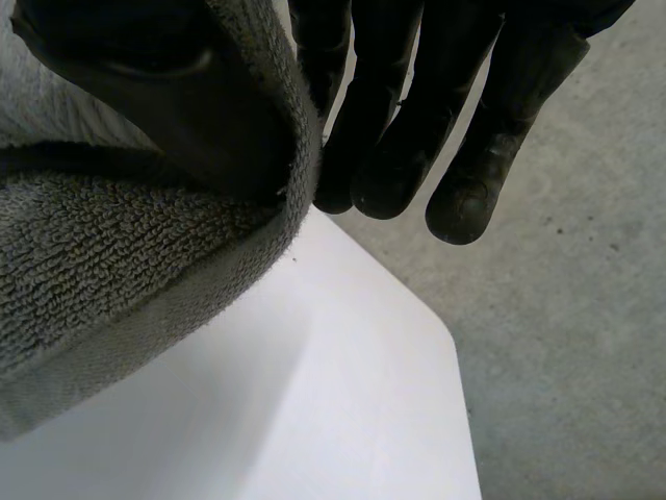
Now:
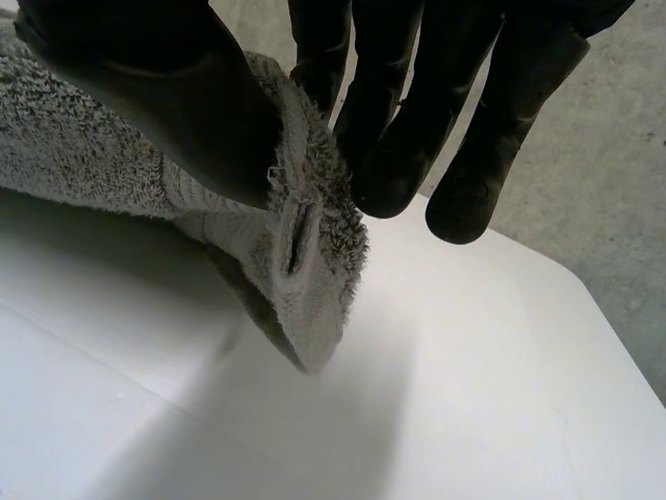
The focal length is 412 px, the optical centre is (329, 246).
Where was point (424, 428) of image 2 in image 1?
out of view
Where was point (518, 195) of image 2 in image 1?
[419, 242]
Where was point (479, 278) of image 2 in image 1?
[346, 332]
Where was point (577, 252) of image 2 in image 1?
[458, 311]
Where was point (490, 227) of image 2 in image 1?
[385, 266]
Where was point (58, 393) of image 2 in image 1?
out of view
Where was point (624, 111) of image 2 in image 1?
[533, 191]
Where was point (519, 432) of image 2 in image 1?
out of view
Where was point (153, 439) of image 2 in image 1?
out of view
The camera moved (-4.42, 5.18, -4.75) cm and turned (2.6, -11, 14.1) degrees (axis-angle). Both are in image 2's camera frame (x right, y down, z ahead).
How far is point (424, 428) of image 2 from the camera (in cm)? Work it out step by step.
In image 1: out of view, so can't triangulate
Depth ≈ 21.8 cm
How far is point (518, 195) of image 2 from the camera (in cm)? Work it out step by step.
In image 1: (419, 242)
Lens distortion: small
Corrected for the turn = (419, 242) rotated by (-2.6, 11, -14.1) degrees = (504, 228)
Disparity in y = 228 - 195 = 33 px
Pixels from centre = 228 - 246 = -18 px
Depth = (focal length * move down - pixels from centre * move ahead) / disparity = (412 * 5.18 - (-18) * (-4.75)) / 33 = (2134.16 - 85.5) / 33 = 2048.66 / 33 = 62.1 cm
